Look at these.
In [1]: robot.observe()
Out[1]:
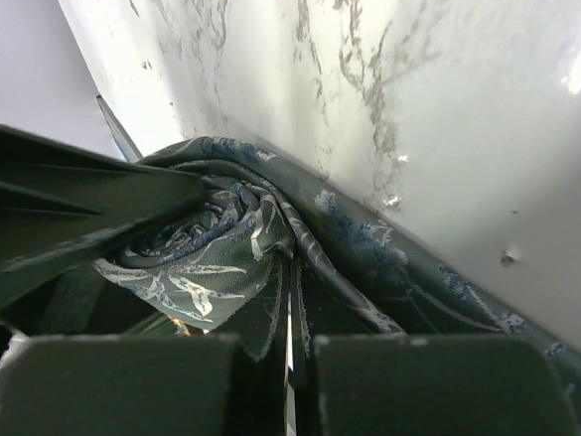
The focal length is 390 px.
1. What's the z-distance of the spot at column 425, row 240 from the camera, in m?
0.086
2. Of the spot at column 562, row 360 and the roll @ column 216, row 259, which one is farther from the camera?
roll @ column 216, row 259
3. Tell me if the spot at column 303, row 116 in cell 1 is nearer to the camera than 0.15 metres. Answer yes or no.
yes
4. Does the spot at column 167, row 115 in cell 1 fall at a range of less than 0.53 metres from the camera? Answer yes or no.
yes
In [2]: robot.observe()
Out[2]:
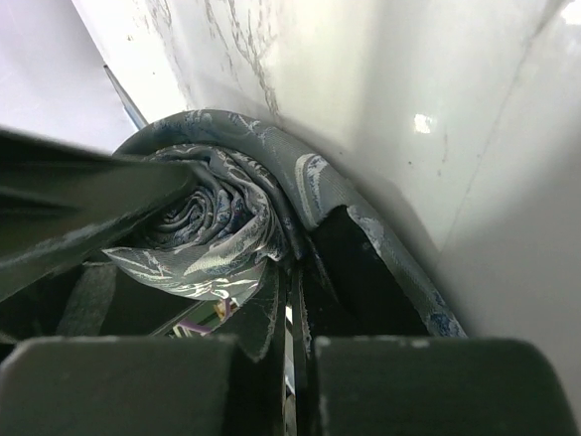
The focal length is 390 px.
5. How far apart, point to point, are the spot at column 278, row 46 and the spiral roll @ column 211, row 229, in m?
0.061
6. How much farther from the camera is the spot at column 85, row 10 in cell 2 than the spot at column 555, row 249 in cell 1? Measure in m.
0.343
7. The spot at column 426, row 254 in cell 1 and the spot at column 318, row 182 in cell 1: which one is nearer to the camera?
spot at column 426, row 254 in cell 1
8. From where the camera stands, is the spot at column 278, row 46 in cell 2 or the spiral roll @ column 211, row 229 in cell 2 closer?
spot at column 278, row 46 in cell 2
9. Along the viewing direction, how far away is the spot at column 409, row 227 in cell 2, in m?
0.078
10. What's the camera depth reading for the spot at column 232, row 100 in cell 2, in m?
0.133
